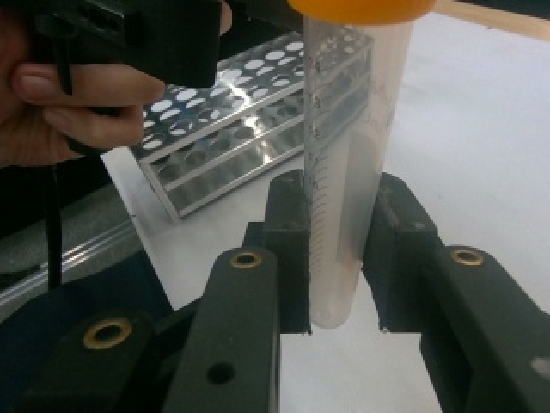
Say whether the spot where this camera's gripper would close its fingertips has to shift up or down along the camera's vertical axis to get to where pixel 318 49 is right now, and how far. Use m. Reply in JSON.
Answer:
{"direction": "up", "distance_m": 0.031}

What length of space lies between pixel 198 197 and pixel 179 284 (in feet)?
0.264

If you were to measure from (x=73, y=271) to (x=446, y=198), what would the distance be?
1.210 m

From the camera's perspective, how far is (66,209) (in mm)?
1414

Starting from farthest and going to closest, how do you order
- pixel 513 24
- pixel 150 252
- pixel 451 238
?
pixel 513 24, pixel 150 252, pixel 451 238

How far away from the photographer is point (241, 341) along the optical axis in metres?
0.053

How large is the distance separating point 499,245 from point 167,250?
0.815 feet

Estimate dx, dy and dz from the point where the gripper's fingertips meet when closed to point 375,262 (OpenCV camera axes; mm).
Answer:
(5, 6, -26)

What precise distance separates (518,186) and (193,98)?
0.274m

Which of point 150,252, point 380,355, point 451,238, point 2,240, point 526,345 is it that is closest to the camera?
point 526,345

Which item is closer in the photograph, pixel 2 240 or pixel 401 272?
pixel 401 272

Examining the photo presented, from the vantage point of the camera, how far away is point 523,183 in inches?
10.81

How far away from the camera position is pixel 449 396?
6.7 cm

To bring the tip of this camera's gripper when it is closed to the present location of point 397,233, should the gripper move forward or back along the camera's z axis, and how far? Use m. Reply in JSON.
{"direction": "back", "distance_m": 0.037}

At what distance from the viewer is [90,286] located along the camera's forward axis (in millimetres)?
364

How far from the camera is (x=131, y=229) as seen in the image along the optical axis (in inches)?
50.22

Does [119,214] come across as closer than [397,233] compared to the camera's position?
No

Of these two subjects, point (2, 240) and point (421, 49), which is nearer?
point (421, 49)

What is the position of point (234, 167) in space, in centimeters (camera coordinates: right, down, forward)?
(-3.5, -3.4, 33.4)

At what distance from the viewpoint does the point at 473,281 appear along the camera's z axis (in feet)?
0.207

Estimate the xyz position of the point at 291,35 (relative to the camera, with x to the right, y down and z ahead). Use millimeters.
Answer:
(17, -175, 381)

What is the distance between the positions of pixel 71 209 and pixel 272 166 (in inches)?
50.74

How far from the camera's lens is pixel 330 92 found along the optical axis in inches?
2.43

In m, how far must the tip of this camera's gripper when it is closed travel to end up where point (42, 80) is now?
0.139

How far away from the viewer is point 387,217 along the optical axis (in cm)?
7.8

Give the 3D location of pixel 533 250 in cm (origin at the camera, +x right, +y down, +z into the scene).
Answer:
(17.3, 2.9, 23.4)

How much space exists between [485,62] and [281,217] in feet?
1.441
